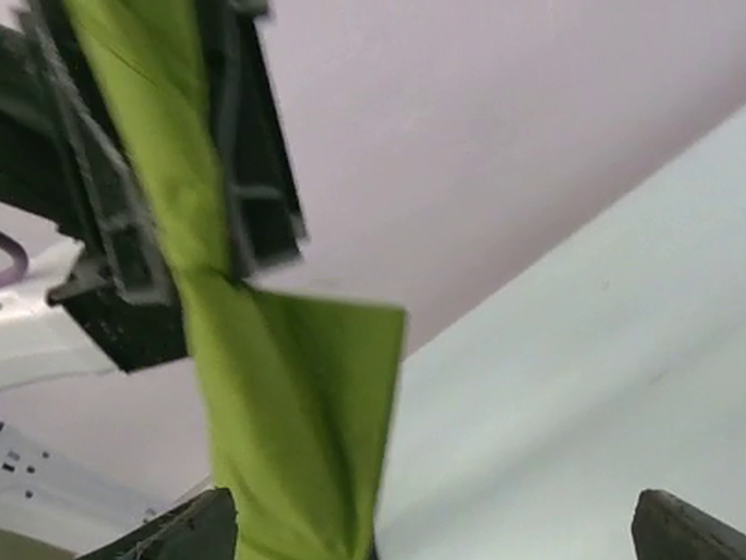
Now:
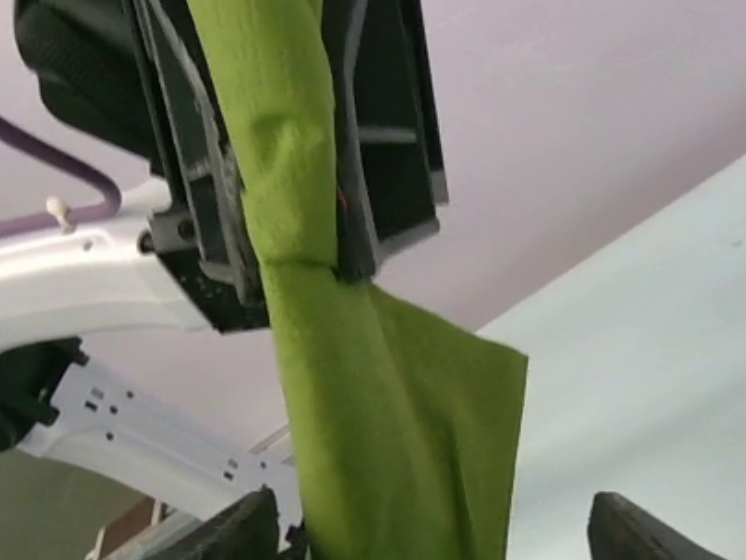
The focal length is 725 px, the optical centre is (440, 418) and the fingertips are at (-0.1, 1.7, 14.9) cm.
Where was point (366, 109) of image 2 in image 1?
[242, 175]
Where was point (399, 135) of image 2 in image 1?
[266, 192]
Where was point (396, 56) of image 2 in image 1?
[260, 140]
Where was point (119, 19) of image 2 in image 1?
[35, 109]
